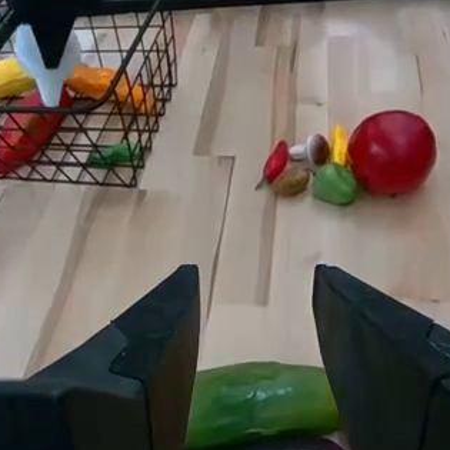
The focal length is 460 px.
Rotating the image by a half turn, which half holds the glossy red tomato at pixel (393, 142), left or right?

left

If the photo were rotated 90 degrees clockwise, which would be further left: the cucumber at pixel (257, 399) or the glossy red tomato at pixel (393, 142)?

the cucumber

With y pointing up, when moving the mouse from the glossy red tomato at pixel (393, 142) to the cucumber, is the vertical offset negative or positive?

negative

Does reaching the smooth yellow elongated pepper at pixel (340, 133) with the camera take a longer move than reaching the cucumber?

yes

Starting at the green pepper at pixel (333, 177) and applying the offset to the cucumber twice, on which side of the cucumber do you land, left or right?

left

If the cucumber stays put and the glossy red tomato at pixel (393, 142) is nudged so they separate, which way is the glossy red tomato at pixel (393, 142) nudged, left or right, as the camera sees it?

right

